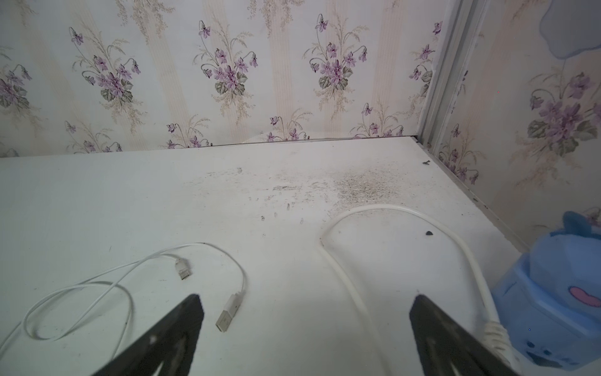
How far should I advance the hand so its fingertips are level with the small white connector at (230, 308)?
About 0.066 m.
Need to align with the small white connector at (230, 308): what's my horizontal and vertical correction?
0.066 m to the left, then 0.094 m down.
